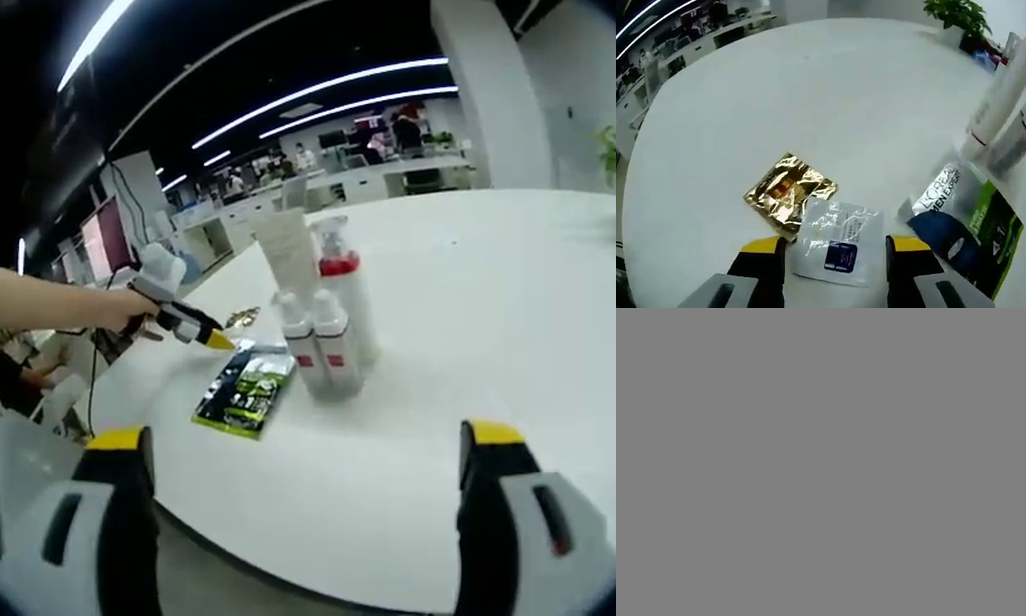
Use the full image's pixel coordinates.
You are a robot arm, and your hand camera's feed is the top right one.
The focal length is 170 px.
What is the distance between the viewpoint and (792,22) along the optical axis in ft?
6.144

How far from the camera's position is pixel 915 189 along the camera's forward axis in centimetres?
13.7

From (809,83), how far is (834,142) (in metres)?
0.128

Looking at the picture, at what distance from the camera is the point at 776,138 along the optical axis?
186 millimetres

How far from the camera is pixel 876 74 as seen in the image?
269 millimetres

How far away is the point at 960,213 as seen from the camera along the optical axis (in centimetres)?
11.3

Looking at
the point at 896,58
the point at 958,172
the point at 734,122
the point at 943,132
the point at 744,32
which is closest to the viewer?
the point at 958,172

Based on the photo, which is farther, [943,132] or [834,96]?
[834,96]

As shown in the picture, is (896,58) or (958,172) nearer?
(958,172)

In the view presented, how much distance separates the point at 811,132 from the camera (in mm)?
187

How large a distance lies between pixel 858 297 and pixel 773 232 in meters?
0.083

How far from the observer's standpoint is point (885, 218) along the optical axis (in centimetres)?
12.5

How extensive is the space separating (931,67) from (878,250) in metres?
0.417

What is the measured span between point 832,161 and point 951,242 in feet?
0.442

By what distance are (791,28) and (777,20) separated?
2045 millimetres

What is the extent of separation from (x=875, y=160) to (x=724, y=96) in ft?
0.890

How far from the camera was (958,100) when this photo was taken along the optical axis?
23.0 cm

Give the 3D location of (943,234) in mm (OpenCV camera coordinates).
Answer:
(102, 66, 105)

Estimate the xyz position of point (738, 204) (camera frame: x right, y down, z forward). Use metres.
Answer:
(-0.077, 0.045, 0.140)

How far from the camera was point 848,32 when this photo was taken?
1.613ft

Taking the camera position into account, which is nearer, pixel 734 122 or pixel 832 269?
pixel 832 269

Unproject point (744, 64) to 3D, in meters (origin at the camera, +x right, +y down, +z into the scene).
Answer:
(-0.187, -0.219, 0.348)

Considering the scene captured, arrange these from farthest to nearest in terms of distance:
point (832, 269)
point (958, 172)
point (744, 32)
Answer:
point (744, 32), point (958, 172), point (832, 269)
